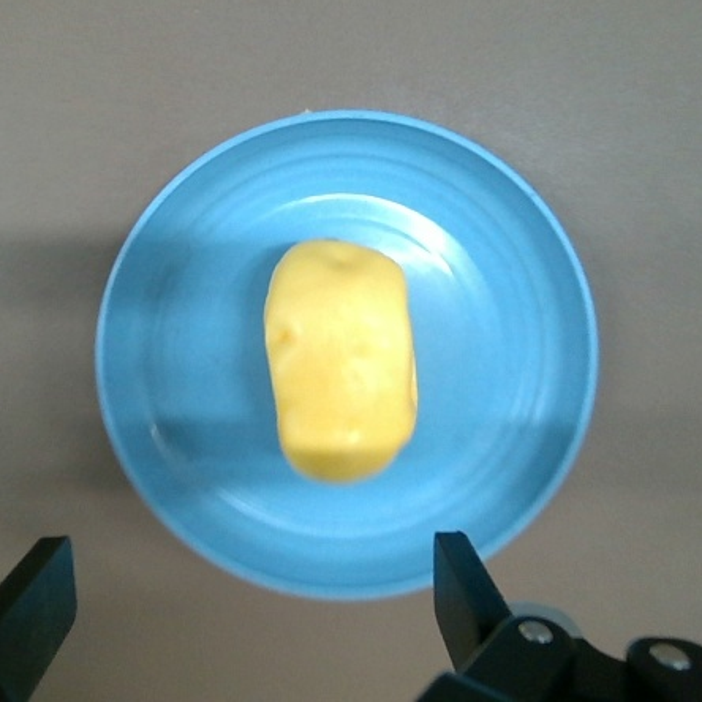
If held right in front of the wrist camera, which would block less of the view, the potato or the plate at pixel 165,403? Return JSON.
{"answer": "the potato"}
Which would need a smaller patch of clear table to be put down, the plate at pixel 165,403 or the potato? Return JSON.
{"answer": "the potato"}
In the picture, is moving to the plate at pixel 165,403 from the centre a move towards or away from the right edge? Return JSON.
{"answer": "away from"}
